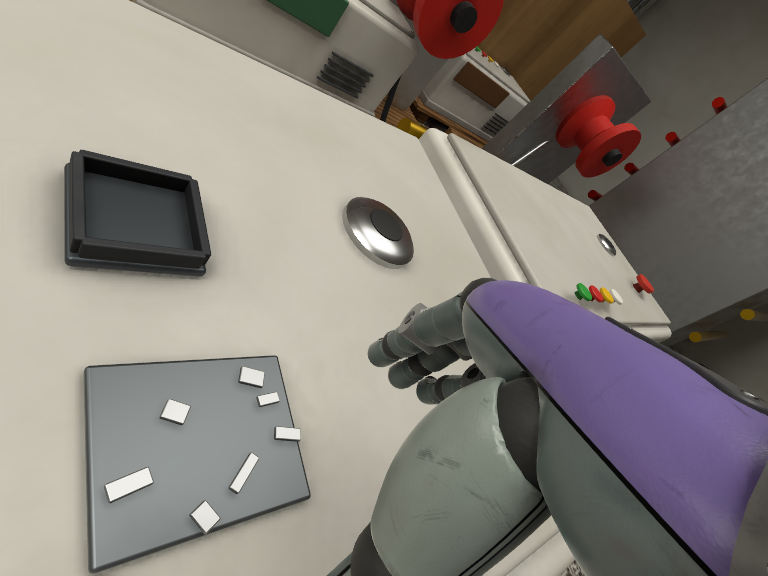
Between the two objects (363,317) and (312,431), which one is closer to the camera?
(312,431)

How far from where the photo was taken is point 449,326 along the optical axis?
14.3 cm

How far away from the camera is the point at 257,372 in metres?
0.336

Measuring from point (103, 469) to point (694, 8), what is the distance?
6779 millimetres

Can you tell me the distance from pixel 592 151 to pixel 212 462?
3.159 meters

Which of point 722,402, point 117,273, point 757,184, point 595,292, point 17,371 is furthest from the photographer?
point 757,184

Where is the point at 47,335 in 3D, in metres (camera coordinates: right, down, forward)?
(-0.221, 0.031, 0.269)

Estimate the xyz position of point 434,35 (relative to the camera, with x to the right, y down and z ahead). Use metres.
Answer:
(0.247, -1.234, 2.005)

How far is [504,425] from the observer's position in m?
0.078

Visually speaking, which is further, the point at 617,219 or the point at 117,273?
the point at 617,219

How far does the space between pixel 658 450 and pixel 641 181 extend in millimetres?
4165

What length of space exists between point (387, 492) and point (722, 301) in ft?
12.788

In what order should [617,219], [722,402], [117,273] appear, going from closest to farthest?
[722,402]
[117,273]
[617,219]

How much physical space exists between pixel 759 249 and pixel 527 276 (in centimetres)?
294.4

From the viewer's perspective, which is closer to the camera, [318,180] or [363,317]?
[363,317]

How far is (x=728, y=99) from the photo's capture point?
4.489m

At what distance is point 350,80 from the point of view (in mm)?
2114

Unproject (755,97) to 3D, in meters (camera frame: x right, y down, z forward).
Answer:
(2.714, -1.392, 2.996)

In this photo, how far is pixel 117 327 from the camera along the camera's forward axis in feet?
0.980

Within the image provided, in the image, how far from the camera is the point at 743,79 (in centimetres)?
440.8

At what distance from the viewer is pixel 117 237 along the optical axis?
325 millimetres

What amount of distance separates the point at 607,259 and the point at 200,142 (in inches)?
67.87

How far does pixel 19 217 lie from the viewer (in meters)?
0.297
